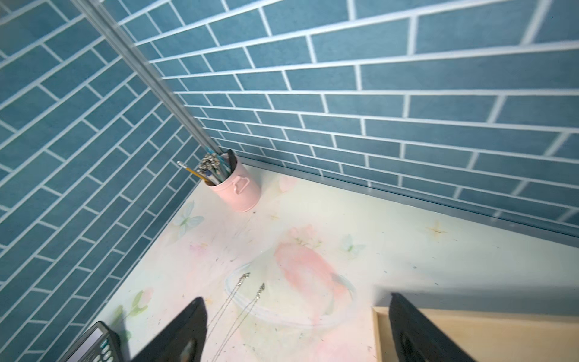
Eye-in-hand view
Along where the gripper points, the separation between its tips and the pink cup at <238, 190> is 36.0 cm.
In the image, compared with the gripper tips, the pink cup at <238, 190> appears higher.
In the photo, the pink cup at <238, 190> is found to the left of the gripper.
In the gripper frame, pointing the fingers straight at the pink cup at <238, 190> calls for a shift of 13.0 cm left and 13.1 cm down.
